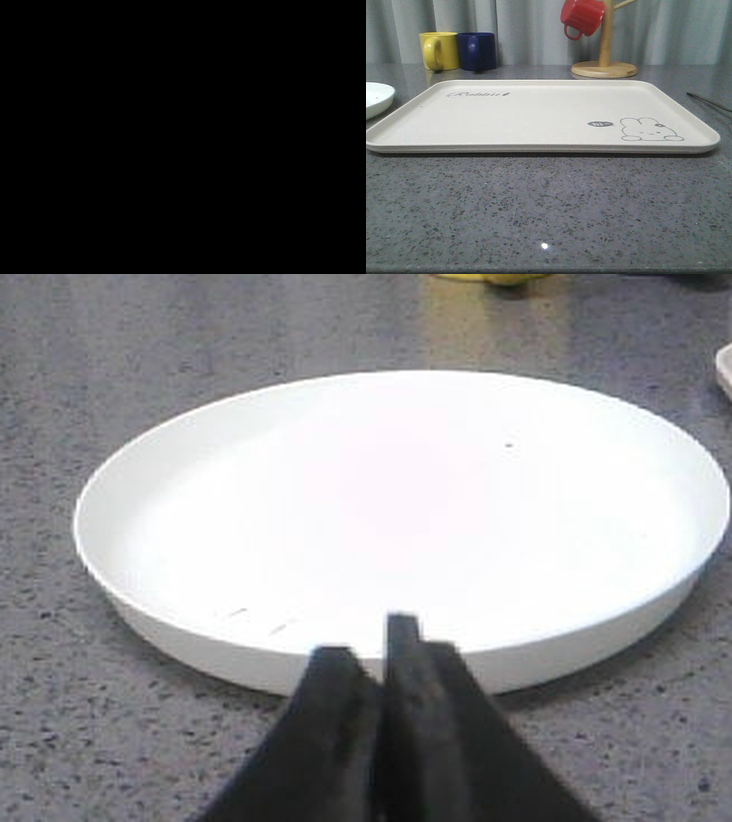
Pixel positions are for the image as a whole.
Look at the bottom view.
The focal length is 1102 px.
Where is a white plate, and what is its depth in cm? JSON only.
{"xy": [404, 515], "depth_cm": 34.4}
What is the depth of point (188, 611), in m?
0.293
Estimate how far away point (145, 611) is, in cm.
26.5
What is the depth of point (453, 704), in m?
0.104
